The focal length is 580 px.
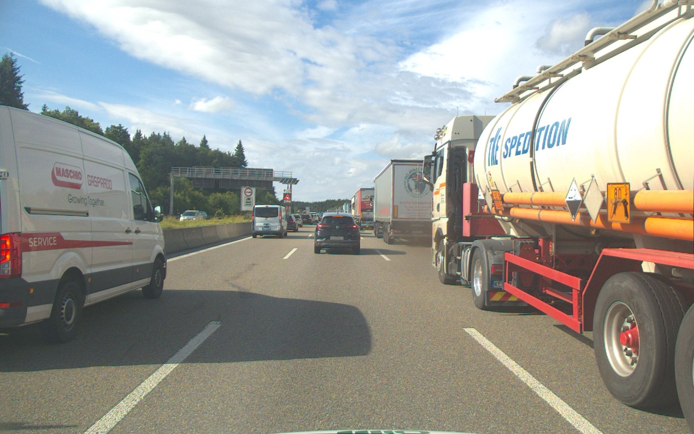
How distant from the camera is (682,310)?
14.1ft

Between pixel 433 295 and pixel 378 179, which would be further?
pixel 378 179

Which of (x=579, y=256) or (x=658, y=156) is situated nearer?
(x=658, y=156)

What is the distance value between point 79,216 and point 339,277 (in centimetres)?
768

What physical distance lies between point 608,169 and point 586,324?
4.75 ft

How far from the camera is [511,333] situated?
800cm

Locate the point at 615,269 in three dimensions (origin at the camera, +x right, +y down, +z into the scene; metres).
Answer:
(2.38, 0.49, 5.28)

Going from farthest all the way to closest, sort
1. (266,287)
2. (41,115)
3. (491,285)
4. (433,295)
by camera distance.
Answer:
1. (266,287)
2. (433,295)
3. (491,285)
4. (41,115)

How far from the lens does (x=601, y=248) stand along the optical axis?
796 centimetres

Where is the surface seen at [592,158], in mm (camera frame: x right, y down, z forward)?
(2472, -542, 6004)

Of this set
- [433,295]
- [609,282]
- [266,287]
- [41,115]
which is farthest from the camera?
[266,287]

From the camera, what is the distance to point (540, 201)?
22.9 feet

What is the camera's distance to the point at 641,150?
197 inches

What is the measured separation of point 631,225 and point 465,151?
7655 mm

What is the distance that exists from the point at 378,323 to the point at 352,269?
7.72 metres

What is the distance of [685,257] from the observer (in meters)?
5.27

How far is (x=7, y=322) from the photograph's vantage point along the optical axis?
17.9ft

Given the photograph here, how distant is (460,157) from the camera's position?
12550 millimetres

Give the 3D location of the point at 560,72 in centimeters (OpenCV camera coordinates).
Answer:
(287, -186, 805)

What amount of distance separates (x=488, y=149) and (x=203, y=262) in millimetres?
11297

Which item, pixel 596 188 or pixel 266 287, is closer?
pixel 596 188

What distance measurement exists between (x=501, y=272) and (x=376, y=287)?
3893mm

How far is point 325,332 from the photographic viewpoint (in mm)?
7468
